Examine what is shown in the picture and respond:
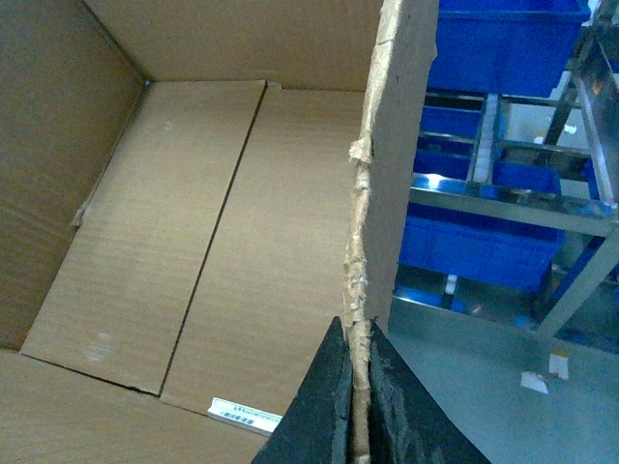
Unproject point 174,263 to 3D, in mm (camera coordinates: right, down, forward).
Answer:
(-118, 21, 327)

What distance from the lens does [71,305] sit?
330 millimetres

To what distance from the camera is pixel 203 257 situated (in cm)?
32.3

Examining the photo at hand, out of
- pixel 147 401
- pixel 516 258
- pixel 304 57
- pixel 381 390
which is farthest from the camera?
pixel 516 258

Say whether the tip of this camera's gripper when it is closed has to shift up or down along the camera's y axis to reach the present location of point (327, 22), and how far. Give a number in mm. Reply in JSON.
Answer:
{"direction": "up", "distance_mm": 189}

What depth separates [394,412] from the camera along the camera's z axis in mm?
68

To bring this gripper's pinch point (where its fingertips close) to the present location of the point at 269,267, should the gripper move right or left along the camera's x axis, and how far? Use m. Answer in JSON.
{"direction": "left", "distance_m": 0.045}

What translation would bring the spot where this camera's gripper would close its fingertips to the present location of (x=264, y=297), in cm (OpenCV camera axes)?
(-4.8, 2.2, 19.8)

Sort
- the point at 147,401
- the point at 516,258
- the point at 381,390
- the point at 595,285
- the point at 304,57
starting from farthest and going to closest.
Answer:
the point at 516,258 > the point at 595,285 > the point at 304,57 > the point at 147,401 > the point at 381,390

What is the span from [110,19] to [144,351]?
29.4 cm

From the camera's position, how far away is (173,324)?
0.305 metres

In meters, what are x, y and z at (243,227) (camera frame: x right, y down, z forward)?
(-0.060, -0.009, 0.328)

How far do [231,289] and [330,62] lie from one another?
8.27 inches

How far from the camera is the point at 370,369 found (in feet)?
0.259

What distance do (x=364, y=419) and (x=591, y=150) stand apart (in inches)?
37.71

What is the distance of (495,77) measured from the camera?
906 millimetres

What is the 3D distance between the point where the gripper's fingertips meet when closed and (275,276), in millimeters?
207

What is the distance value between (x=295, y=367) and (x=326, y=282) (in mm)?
65

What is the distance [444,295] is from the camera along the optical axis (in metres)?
1.036

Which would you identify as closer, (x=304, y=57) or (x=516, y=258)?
(x=304, y=57)

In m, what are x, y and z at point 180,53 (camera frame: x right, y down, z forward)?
(-0.128, -0.178, 0.372)

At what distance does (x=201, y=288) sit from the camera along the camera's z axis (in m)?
0.313

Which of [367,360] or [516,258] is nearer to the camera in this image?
[367,360]

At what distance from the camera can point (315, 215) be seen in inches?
12.54

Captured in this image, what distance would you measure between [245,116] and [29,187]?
0.626ft

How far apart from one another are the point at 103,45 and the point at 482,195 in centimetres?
57.0

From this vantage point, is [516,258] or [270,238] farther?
[516,258]
